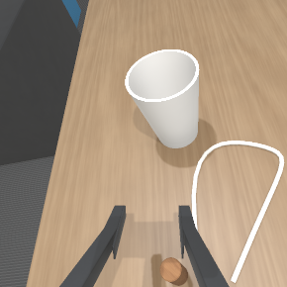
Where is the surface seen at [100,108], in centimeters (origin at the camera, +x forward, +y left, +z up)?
(38.0, 6.2, 5.1)

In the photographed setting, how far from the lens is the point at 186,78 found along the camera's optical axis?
27.0cm

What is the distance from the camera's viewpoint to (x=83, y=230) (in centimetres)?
27.4

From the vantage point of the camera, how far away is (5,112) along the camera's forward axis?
103.2 centimetres

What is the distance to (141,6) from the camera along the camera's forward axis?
0.52 meters

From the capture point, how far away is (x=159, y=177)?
11.16 inches

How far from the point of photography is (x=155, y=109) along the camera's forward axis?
233 millimetres

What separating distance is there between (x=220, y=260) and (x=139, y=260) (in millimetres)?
77

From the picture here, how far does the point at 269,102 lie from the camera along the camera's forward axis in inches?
11.71

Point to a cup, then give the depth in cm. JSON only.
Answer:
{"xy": [165, 82], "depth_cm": 28.7}

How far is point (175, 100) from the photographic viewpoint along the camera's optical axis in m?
0.22

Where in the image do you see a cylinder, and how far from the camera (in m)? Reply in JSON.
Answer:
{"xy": [173, 271], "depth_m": 0.188}

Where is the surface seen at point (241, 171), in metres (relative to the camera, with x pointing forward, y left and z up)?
(0.258, -0.107, -0.031)
